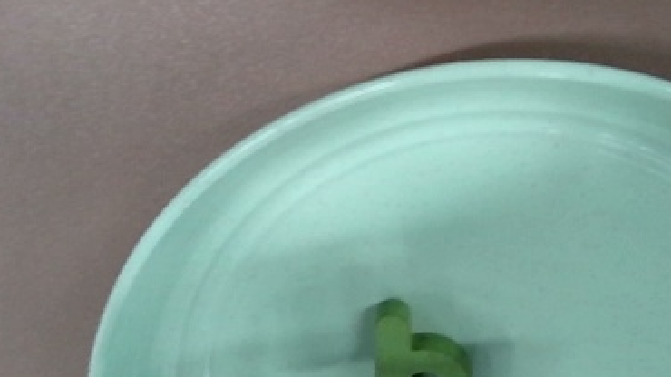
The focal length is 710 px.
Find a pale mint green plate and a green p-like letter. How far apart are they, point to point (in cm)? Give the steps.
Pale mint green plate: at (602, 227), depth ≈ 16.6 cm
Green p-like letter: at (421, 368), depth ≈ 17.1 cm
Offset across the image ≈ 5.5 cm
Depth offset = 17.1 − 16.6 = 0.5 cm
Total distance = √(offset across the image² + depth offset²) = √(5.5² + 0.5²) = 5.5 cm
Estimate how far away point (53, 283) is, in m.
0.187
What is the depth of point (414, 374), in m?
0.180
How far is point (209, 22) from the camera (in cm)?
16.3
